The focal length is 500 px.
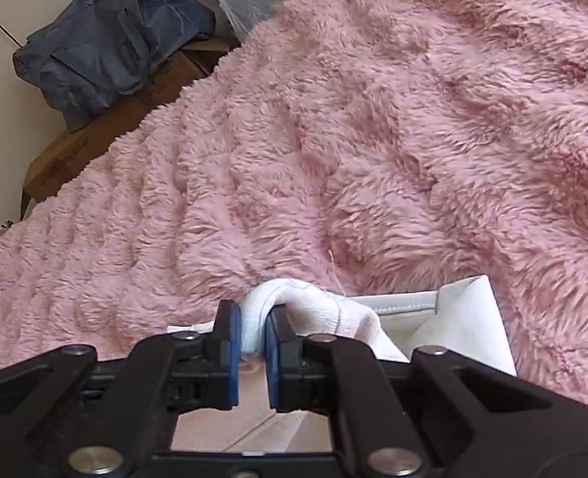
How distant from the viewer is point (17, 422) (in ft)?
0.198

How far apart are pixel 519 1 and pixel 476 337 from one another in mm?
294

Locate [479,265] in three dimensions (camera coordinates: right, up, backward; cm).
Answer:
(9.6, -1.5, -25.0)

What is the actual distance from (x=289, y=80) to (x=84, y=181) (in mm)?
397

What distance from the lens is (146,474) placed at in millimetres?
56

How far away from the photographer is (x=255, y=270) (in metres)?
0.348

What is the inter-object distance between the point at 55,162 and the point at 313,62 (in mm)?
1165

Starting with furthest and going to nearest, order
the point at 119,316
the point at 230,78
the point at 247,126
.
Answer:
the point at 230,78 → the point at 247,126 → the point at 119,316

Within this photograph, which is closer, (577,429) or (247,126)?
(577,429)

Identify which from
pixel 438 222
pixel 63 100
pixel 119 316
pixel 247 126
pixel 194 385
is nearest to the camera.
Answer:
pixel 194 385

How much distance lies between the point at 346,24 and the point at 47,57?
3.316ft

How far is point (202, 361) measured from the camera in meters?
0.102

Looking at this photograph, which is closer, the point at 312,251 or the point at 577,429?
the point at 577,429

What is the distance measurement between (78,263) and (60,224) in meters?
0.188

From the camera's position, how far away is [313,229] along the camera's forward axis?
1.152 ft

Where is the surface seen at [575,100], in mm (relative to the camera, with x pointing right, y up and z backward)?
(173, 80, -265)

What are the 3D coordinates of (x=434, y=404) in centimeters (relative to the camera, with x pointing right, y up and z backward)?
(2.4, -2.8, -8.0)

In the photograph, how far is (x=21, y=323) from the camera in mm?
558

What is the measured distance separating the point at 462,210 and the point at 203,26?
1.223 m

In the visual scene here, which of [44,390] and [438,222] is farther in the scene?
[438,222]

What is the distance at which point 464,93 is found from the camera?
0.337 m

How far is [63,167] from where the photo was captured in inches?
55.44

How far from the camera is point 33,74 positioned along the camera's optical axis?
4.075ft
